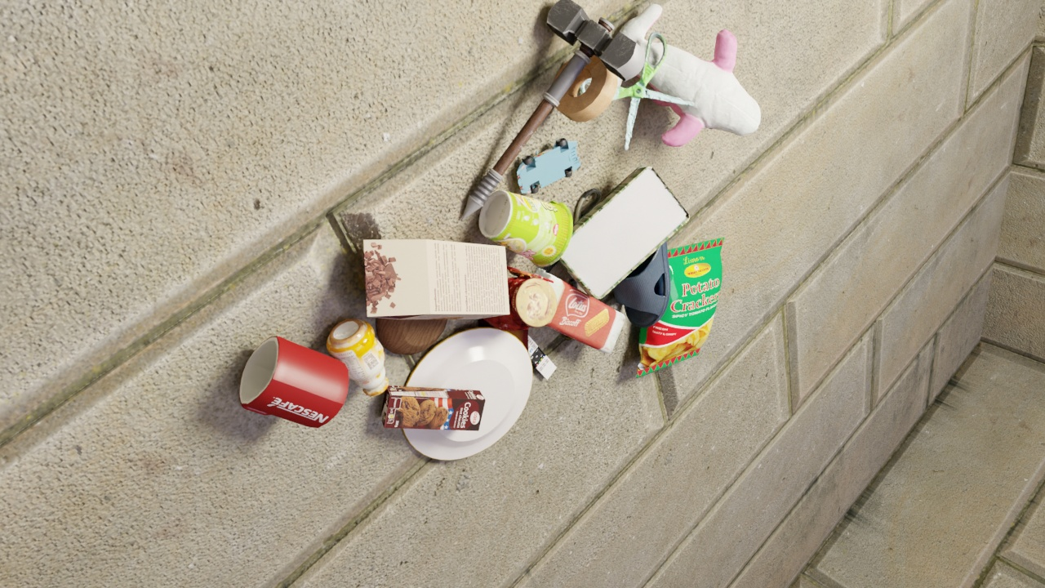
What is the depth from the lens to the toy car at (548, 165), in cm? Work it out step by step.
Edges: (517, 180), (578, 151)
Physical size across the view ≈ 9.8 cm
Apparent size = √((578 - 517)² + (180 - 151)²) = 68 px
Focal length ≈ 750 px
Depth = focal length × physical size / apparent size = 750 × 9.8 / 68 = 108.1 cm
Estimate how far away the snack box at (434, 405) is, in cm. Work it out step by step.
Edges: (383, 407), (483, 411)
Physical size across the view ≈ 14.4 cm
Apparent size = √((483 - 383)² + (411 - 407)²) = 100 px
Depth = focal length × physical size / apparent size = 750 × 14.4 / 100 = 108.0 cm
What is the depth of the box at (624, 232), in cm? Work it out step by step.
Edges: (572, 278), (670, 190)
Physical size across the view ≈ 20.7 cm
Apparent size = √((670 - 572)² + (278 - 190)²) = 132 px
Depth = focal length × physical size / apparent size = 750 × 20.7 / 132 = 117.6 cm
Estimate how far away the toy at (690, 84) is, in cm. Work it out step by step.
Edges: (651, 4), (700, 131)
Physical size across the view ≈ 21.1 cm
Apparent size = √((700 - 651)² + (131 - 4)²) = 136 px
Depth = focal length × physical size / apparent size = 750 × 21.1 / 136 = 116.4 cm
